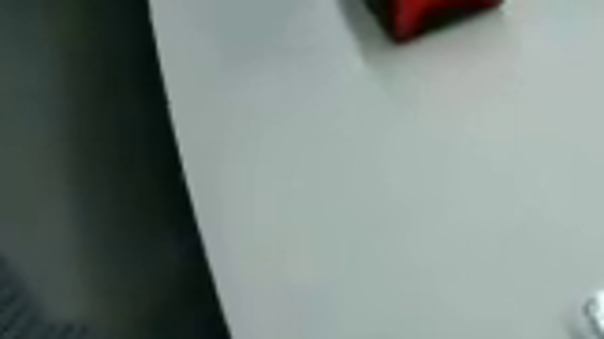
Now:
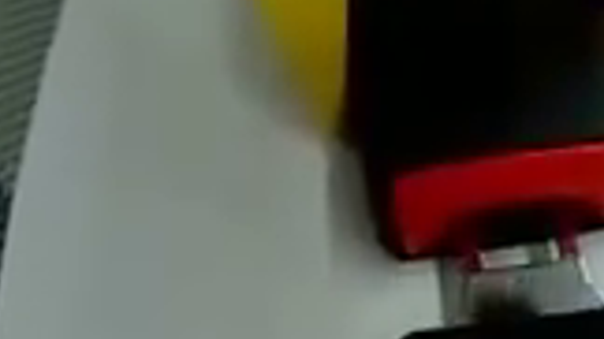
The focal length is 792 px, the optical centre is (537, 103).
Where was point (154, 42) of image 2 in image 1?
out of view
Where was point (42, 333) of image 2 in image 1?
[215, 136]
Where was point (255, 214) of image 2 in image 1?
[317, 52]
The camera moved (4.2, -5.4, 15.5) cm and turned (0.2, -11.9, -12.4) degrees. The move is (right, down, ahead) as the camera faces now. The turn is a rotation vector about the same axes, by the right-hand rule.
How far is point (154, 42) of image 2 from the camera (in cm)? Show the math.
Same point in image 1: out of view, so can't triangulate
Depth by eye ≈ 18.6 cm
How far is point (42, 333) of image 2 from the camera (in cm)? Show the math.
Same point in image 1: (215, 136)
Lens distortion: too large to triangulate
Depth by eye ≈ 13.5 cm
